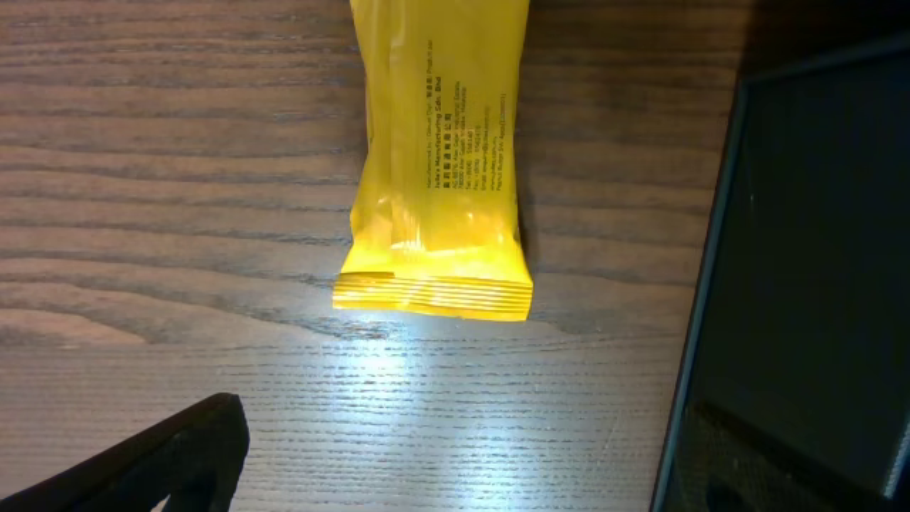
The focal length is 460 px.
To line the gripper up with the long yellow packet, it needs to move 7 millimeters left.
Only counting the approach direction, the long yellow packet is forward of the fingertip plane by 58 millimeters.
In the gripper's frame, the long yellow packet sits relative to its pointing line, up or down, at 7 millimeters up.
